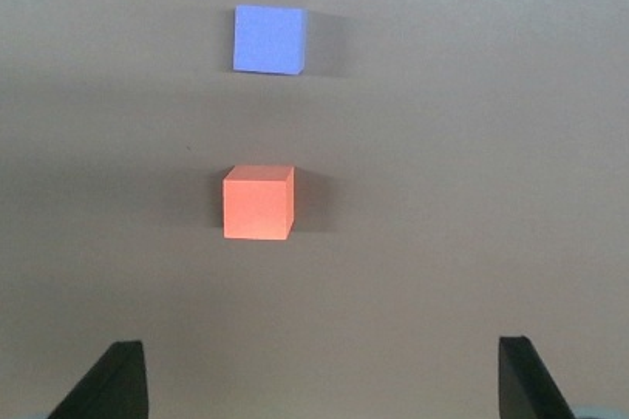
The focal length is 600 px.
1. I need the width of the blue block. No need to be exact.
6 cm
